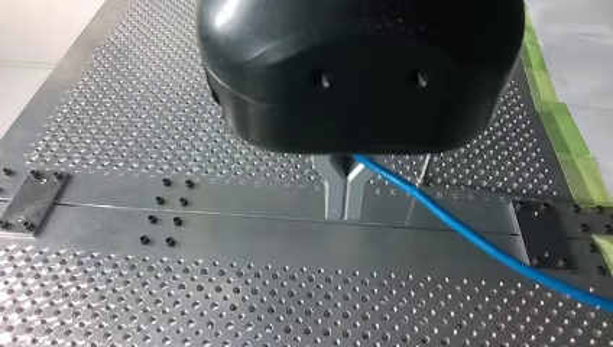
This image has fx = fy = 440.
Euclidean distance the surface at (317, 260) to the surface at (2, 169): 0.44 m
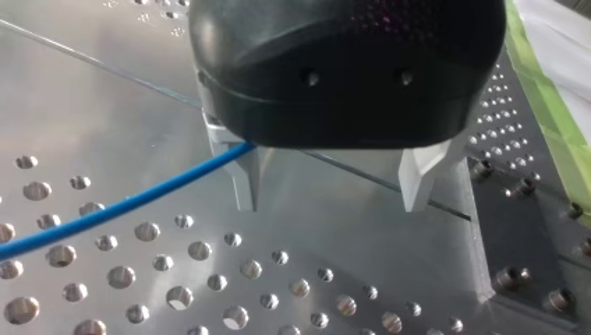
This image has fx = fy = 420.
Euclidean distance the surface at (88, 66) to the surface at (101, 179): 0.07 m
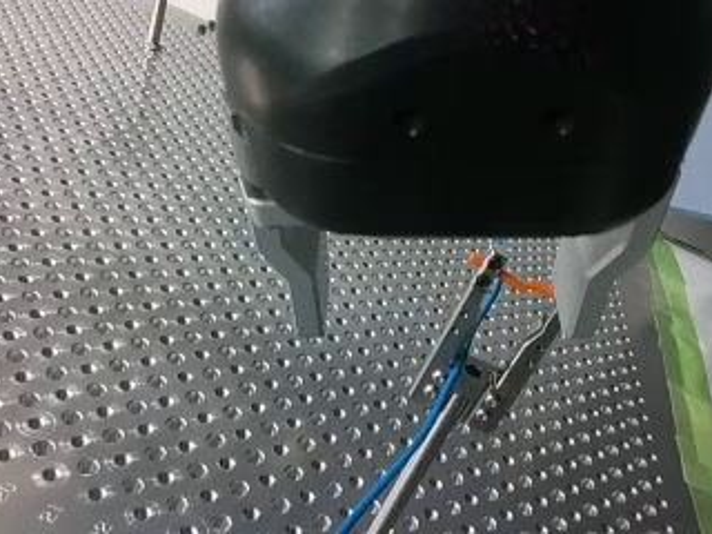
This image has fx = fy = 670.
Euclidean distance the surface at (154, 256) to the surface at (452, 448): 0.21 m
